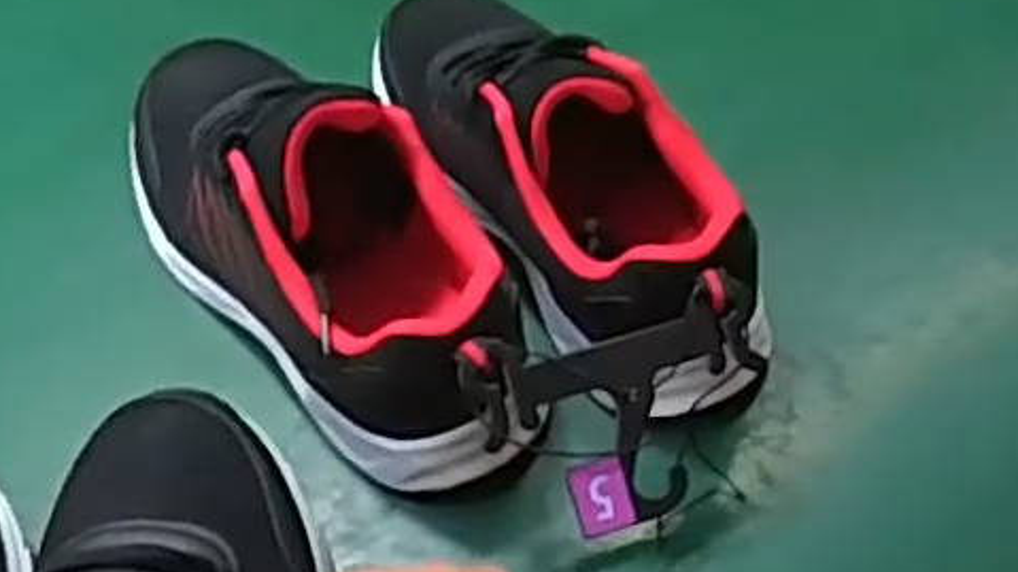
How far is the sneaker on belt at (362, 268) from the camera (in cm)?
51.4
